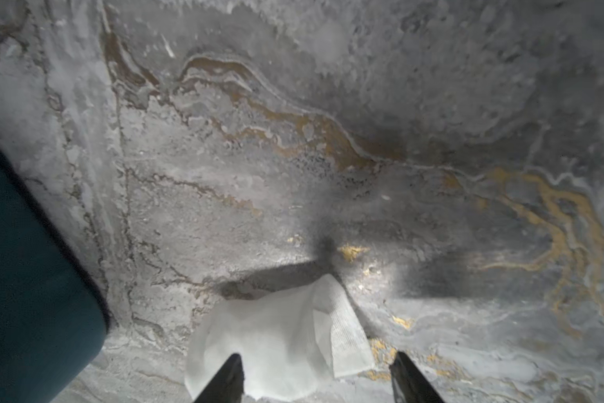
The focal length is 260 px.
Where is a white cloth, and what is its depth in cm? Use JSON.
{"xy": [296, 334], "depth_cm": 10.3}
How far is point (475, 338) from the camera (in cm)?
11.2
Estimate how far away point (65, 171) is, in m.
0.145
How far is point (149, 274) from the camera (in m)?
0.155
